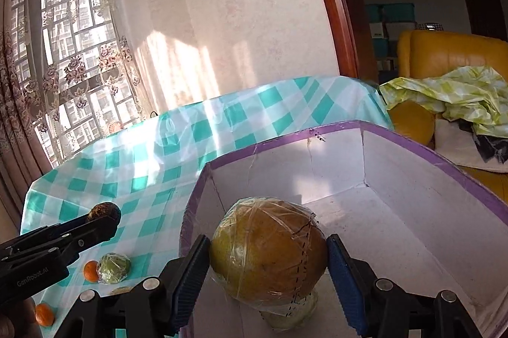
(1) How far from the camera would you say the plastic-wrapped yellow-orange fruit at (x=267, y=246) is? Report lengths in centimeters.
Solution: 9.8 cm
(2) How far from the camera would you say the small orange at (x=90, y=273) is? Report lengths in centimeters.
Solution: 29.1 cm
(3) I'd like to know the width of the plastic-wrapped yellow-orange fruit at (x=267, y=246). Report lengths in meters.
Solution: 0.056 m
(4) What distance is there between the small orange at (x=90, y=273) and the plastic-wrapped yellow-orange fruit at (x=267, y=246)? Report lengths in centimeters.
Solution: 38.8 cm
